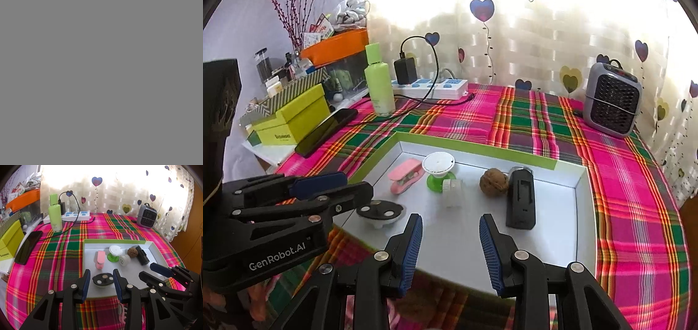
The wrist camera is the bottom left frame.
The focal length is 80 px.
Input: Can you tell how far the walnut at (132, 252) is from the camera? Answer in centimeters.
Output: 20.6 cm
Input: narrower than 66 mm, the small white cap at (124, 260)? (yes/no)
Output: yes
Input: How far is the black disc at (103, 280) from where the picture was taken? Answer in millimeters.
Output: 147 mm
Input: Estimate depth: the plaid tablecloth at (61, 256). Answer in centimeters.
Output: 19.6 cm
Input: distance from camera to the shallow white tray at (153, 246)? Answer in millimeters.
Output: 237 mm
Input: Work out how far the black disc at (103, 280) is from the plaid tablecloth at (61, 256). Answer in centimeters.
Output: 13.2 cm
